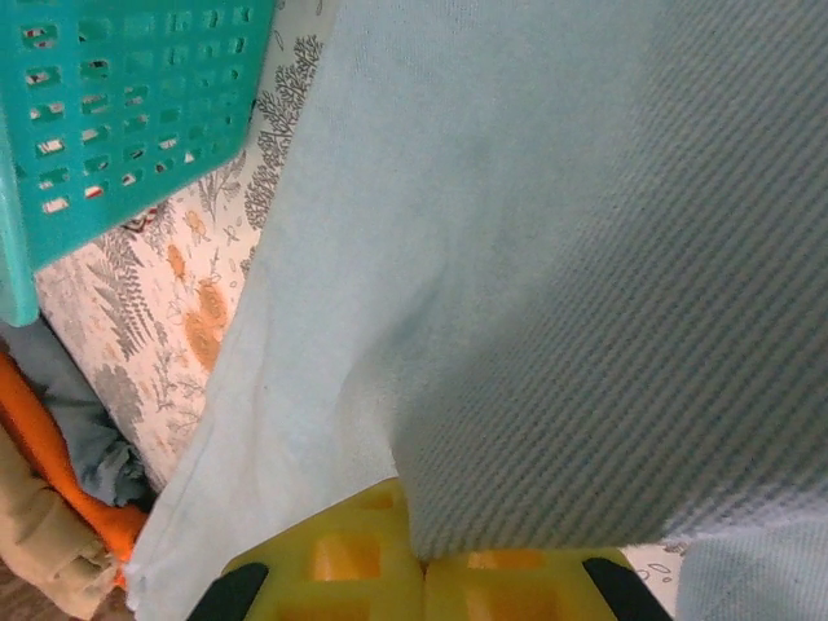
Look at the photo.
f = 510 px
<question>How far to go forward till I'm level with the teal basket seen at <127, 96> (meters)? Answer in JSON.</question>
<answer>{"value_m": 0.100}</answer>
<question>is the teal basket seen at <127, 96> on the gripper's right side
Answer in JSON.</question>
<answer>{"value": false}</answer>
